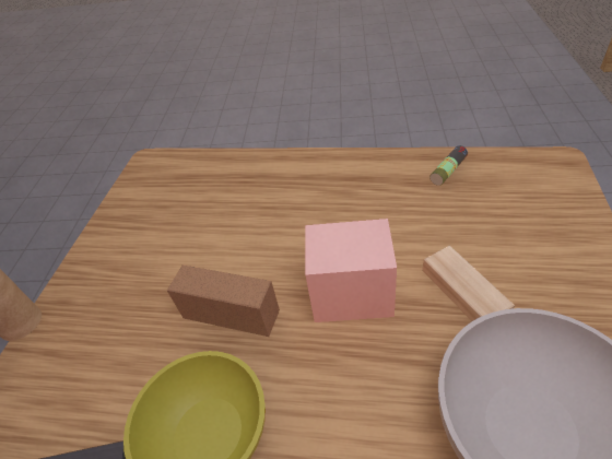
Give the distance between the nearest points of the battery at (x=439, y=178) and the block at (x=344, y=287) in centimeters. 11.1
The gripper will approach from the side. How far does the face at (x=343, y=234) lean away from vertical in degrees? 90
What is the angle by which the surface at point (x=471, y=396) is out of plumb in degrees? 56
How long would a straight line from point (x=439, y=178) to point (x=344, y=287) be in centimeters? 16.9
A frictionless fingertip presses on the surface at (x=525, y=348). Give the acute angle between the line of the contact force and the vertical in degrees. 47
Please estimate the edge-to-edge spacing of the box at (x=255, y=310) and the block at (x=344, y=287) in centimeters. 2.6
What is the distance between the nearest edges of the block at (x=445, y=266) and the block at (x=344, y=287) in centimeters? 2.8
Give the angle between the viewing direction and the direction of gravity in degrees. 44
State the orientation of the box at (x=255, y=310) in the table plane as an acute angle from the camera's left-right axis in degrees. 17
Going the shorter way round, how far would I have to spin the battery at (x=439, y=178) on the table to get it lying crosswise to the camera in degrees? 50
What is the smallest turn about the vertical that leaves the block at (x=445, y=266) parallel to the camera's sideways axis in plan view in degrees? 62
